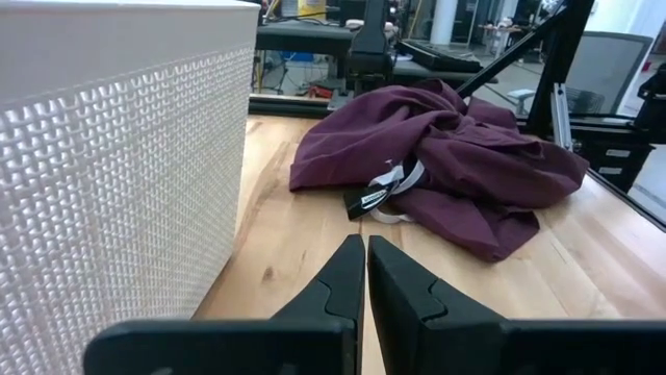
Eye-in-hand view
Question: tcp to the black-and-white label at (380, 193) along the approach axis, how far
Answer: 12.2 inches.

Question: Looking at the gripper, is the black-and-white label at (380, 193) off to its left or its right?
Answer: Right.

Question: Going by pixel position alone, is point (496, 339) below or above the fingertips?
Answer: Below.

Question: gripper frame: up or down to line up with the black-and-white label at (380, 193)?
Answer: Down.

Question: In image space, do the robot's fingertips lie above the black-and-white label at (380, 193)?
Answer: No.

